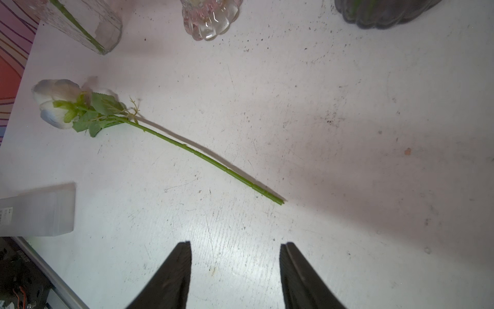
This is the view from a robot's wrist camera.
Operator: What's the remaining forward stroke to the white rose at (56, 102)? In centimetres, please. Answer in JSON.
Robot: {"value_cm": 22.4}
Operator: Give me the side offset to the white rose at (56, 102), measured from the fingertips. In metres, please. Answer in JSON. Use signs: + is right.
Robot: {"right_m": -0.303}
